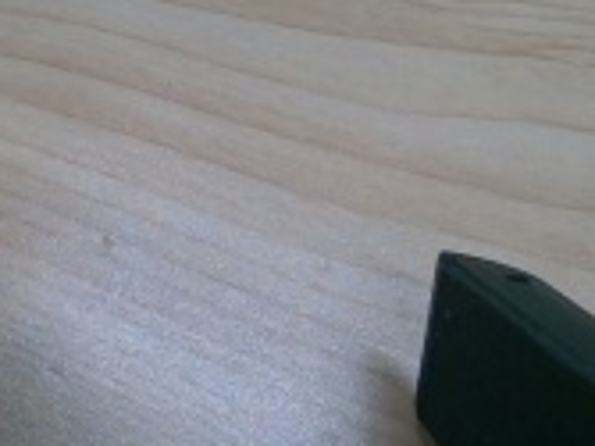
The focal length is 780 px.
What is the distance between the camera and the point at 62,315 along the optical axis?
108 mm

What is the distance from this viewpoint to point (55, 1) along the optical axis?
14.2cm

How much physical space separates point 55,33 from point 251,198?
0.049 meters

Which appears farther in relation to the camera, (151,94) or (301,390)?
(151,94)

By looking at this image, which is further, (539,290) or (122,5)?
(122,5)

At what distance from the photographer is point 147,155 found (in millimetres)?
127

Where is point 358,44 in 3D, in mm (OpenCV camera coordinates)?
(10, -32, 149)

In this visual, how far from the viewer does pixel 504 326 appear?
0.271ft

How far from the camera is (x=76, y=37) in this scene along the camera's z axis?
0.138m

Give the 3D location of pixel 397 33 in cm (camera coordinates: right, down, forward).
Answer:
(1.7, -3.5, 15.2)

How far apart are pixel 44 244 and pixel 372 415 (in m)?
0.054

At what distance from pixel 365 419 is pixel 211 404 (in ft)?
0.069

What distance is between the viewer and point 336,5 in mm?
154

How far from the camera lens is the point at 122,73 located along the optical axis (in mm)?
135

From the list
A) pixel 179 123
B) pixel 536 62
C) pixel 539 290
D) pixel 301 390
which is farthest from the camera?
pixel 536 62

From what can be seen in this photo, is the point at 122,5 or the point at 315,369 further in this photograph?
the point at 122,5

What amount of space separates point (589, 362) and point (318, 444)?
42mm

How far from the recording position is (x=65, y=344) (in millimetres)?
106

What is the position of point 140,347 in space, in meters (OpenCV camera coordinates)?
(-0.022, 0.018, 0.108)

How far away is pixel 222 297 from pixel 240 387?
0.047 ft

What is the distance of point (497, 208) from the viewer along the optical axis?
0.134 m

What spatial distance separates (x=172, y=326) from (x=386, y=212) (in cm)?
4.0

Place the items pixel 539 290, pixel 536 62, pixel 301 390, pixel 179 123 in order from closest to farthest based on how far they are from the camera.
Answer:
1. pixel 539 290
2. pixel 301 390
3. pixel 179 123
4. pixel 536 62
